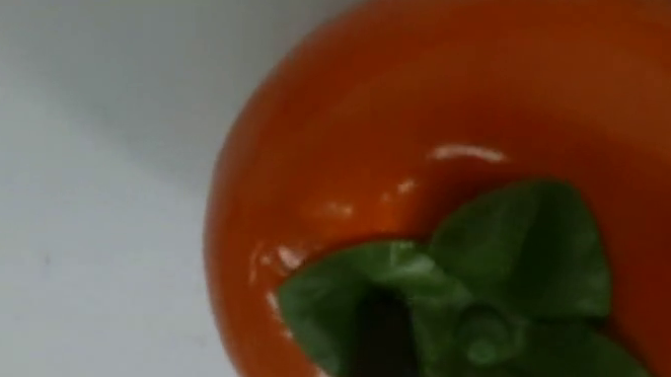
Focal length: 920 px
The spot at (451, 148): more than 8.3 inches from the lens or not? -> No
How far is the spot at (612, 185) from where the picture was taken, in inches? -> 3.9
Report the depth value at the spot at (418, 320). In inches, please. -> 4.1
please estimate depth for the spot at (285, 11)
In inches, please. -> 6.3
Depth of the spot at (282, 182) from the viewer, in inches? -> 4.3
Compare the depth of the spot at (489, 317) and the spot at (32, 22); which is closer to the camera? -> spot at (489, 317)
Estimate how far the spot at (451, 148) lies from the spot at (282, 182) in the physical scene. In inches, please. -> 0.8
